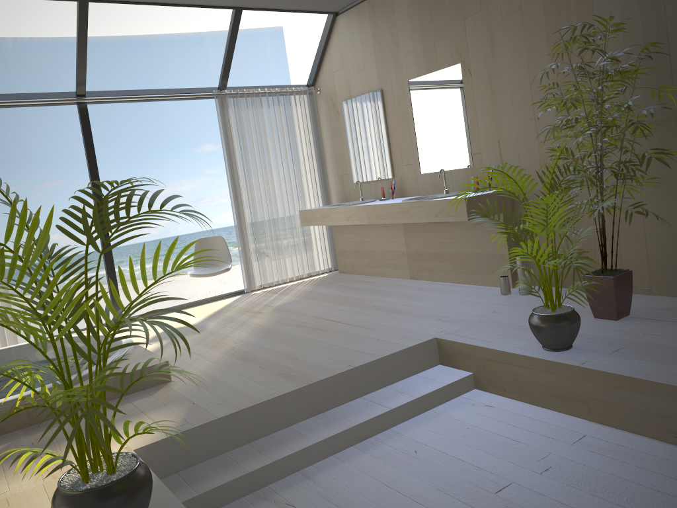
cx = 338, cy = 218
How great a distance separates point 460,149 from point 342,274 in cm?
216

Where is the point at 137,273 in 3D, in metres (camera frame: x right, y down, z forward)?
(-5.29, 1.43, 15.37)

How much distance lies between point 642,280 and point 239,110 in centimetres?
401

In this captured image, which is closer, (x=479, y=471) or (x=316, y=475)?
(x=479, y=471)

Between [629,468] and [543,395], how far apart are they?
2.17ft

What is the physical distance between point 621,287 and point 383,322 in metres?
1.55

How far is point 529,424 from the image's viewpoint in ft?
9.28

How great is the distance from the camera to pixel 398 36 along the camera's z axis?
212 inches

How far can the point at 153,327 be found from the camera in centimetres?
165

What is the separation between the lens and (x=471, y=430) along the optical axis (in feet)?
9.37

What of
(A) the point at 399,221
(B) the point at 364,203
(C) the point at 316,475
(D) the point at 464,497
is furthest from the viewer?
(B) the point at 364,203

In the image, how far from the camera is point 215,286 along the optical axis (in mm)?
16138

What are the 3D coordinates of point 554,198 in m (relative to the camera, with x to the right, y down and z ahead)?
(1.04, -0.10, 2.82)

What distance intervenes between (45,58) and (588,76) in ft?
47.5

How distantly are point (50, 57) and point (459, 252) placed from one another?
1320 centimetres

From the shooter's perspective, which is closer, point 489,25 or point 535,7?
point 535,7

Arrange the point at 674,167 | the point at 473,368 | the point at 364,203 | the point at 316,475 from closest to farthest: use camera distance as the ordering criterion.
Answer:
the point at 316,475 → the point at 473,368 → the point at 674,167 → the point at 364,203

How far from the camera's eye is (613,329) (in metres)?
3.24

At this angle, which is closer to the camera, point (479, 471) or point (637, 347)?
point (479, 471)

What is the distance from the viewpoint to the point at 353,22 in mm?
5892

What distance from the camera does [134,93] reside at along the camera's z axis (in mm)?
5535

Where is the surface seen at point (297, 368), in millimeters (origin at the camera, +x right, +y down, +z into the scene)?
(-233, 860, 3359)

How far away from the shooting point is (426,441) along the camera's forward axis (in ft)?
9.22
